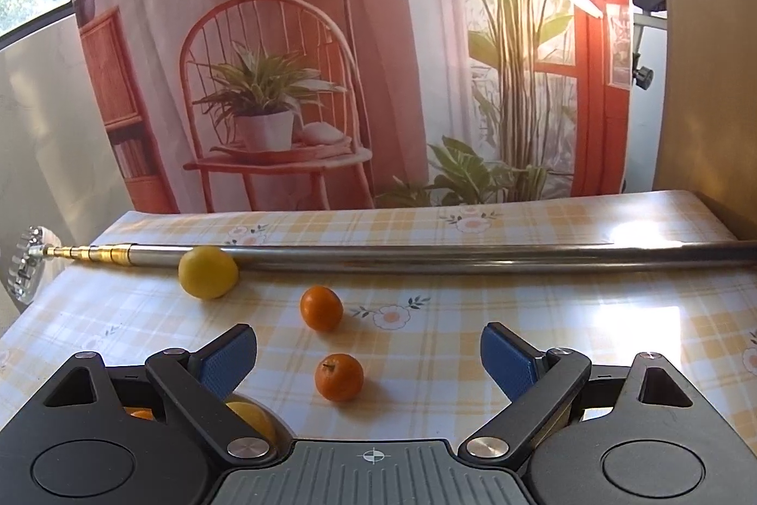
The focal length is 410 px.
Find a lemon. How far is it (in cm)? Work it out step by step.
Pixel: (207, 271)
Edge pixels: (208, 245), (208, 299)
Size in pixels = 299 - 245 = 54 px
True size ≈ 5.4 cm
Distance from the camera = focal length · true size / size in pixels = 410 · 5.4 / 54 = 41.0 cm
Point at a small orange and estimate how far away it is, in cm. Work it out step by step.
Pixel: (340, 372)
Edge pixels: (314, 378), (364, 378)
Size in pixels = 364 - 314 = 50 px
True size ≈ 3.5 cm
Distance from the camera = focal length · true size / size in pixels = 410 · 3.5 / 50 = 28.7 cm
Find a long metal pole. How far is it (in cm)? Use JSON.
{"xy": [718, 254], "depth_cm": 29.3}
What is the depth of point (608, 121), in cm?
61.2
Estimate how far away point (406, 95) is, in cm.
71.1
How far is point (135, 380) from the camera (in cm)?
7.7
